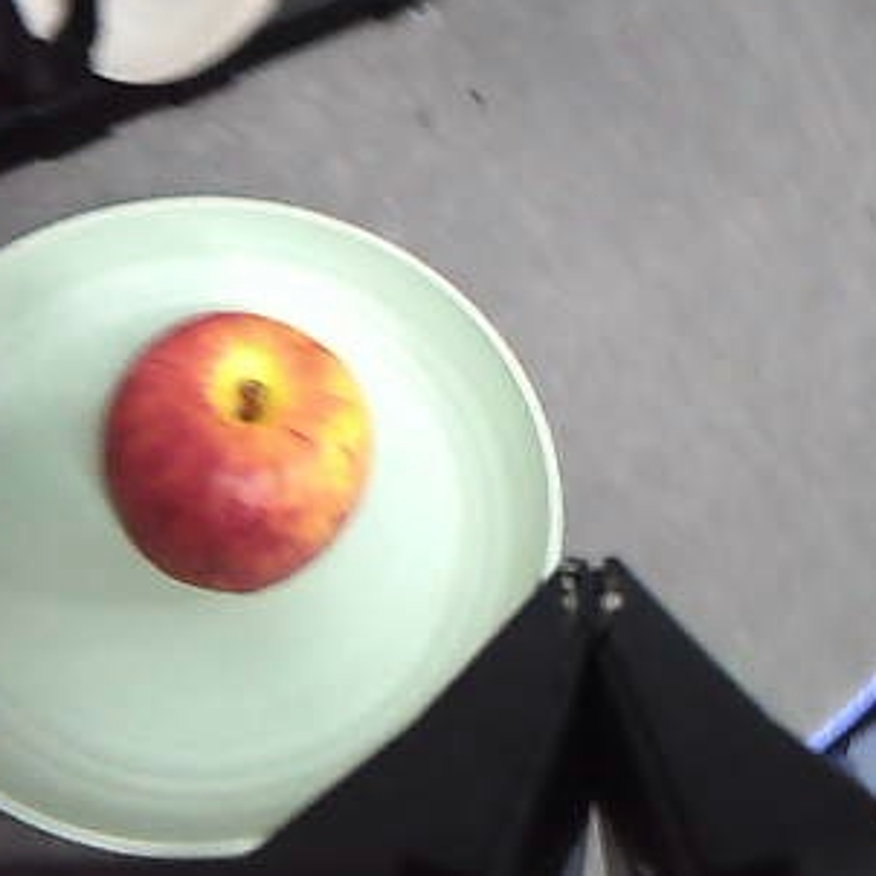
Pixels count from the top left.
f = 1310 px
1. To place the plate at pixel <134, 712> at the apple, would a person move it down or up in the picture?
up
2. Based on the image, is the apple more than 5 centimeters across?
yep
